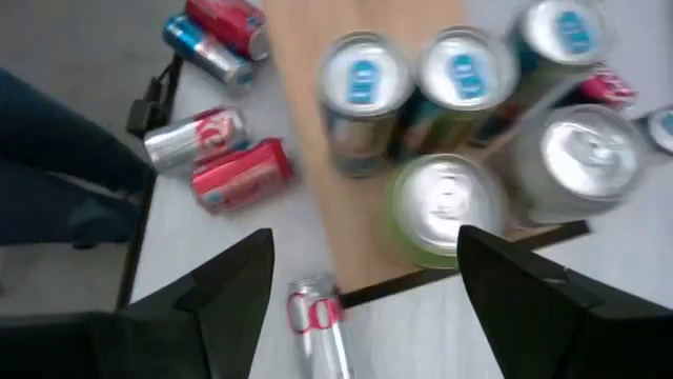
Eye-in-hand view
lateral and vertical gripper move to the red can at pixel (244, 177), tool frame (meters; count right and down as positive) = (-0.12, 0.07)
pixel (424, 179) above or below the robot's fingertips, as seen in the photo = above
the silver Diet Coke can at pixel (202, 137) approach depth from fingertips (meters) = 0.31
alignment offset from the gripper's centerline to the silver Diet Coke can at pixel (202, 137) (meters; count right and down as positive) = (-0.17, 0.03)
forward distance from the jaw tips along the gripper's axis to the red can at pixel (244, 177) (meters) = 0.28
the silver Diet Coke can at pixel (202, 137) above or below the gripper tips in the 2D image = above
